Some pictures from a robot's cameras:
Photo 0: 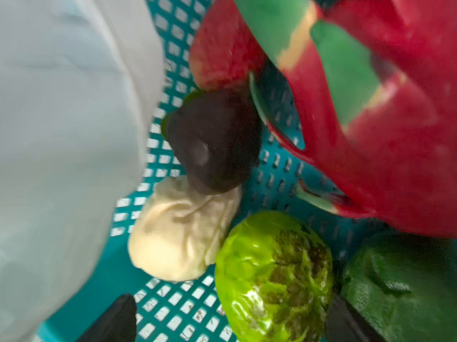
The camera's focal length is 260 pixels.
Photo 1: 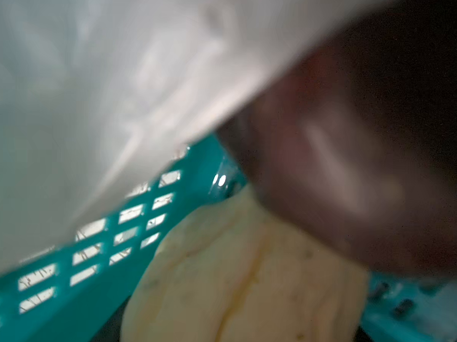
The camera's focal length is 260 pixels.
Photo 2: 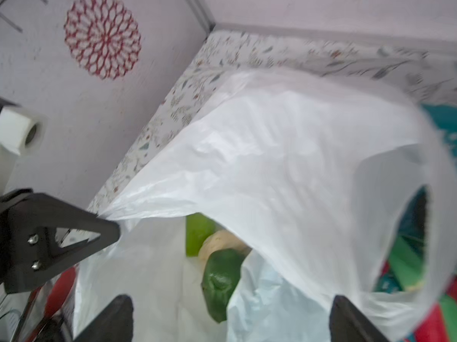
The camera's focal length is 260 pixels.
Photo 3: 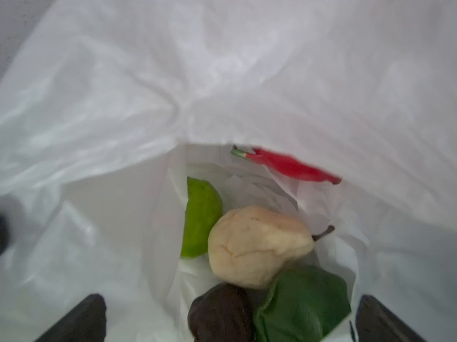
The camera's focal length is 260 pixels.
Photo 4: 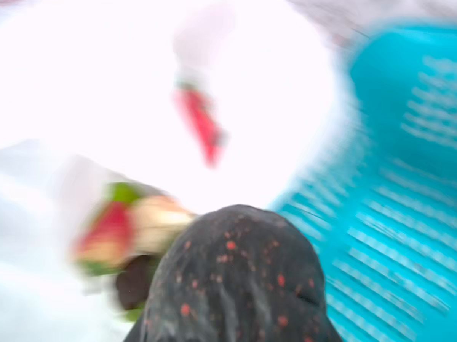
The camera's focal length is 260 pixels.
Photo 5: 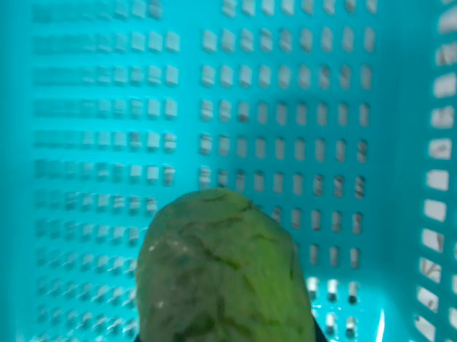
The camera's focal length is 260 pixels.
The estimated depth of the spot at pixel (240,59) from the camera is 11.6 cm.
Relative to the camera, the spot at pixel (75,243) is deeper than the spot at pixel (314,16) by 2.7 cm.
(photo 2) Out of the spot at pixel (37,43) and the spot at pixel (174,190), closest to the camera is the spot at pixel (174,190).
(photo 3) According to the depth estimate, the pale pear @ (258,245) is 20.3 cm from the camera.
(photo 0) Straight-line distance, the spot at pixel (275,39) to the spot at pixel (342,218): 12.1 cm.
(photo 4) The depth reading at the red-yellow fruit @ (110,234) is 26.3 cm.
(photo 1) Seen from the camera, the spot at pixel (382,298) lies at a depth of 9.3 cm.
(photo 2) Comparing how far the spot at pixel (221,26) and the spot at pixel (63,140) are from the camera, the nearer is the spot at pixel (63,140).
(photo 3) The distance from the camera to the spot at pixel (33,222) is 10.0 cm.
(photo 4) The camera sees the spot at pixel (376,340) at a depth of 21.0 cm.
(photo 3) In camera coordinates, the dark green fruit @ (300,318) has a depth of 18.0 cm.
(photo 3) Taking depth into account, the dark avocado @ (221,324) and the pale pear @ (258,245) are 6.4 cm apart.
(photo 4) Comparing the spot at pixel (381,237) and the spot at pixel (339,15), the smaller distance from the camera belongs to the spot at pixel (381,237).
